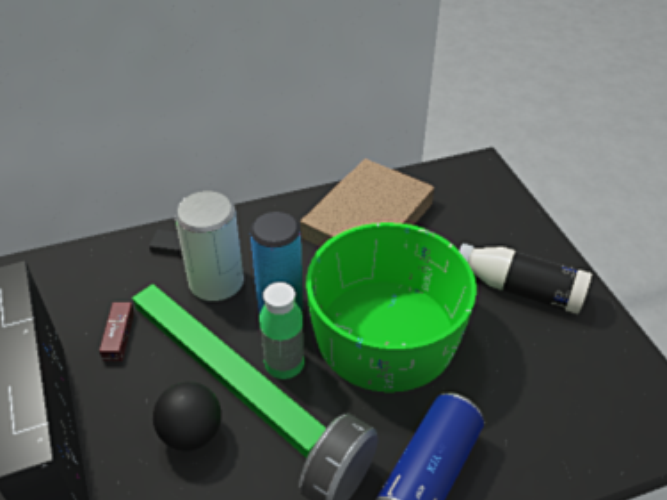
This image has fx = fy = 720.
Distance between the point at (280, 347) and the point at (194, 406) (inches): 4.2 inches
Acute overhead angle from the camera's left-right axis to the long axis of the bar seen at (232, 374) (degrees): 43°
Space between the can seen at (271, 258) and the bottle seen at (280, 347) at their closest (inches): 1.2 inches
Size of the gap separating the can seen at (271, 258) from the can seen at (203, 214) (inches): 1.2 inches
